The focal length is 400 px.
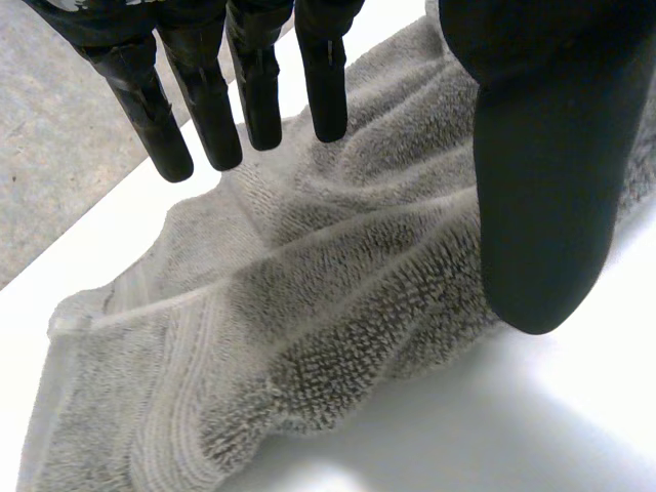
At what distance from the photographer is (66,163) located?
2.019 feet

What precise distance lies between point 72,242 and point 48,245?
0.256 ft

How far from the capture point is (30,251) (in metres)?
0.616

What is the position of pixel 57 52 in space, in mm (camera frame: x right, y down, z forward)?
(-392, -285, 576)

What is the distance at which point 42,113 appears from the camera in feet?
1.912

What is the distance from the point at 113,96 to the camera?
63.1 centimetres

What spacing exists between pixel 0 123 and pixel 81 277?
269 mm

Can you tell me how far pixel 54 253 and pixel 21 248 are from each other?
0.226 ft

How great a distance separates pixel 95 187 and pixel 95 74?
6.78 inches

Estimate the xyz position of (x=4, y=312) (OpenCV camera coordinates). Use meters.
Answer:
(-0.432, 0.084, 0.531)

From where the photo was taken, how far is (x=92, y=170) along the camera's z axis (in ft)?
2.093

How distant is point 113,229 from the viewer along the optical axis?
55.0 cm

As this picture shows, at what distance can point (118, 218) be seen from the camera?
56.4 centimetres

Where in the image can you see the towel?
(308, 308)

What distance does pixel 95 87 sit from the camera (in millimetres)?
614
